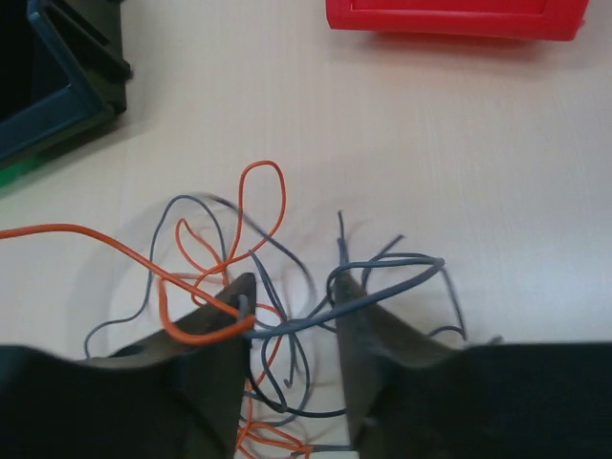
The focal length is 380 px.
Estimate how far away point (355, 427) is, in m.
0.090
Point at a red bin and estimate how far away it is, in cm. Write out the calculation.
Position in the image: (449, 17)
Opposite edges: (327, 20), (583, 20)
Size in the image = 583 - 327 = 256 px
Physical size ≈ 11.7 cm
Distance = focal length * physical size / size in the image = 380 * 11.7 / 256 = 17.4 cm
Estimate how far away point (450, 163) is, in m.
0.191
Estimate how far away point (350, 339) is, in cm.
9.5
